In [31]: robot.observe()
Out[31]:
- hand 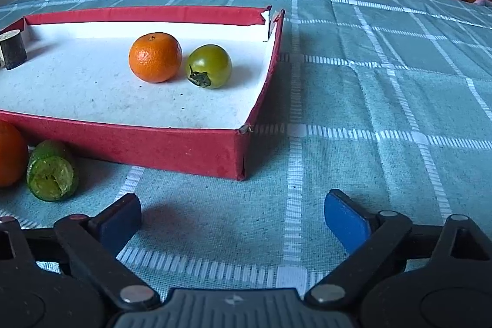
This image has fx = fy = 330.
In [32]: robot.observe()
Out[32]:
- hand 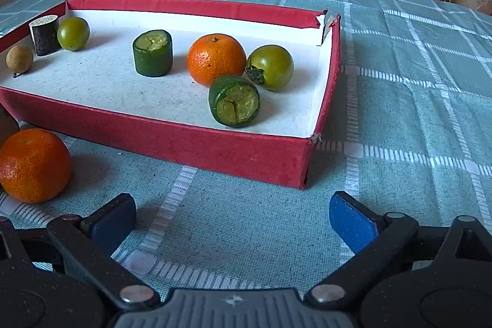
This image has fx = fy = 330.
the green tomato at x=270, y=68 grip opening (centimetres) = 3.3
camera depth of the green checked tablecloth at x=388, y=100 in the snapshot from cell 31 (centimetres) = 23.1
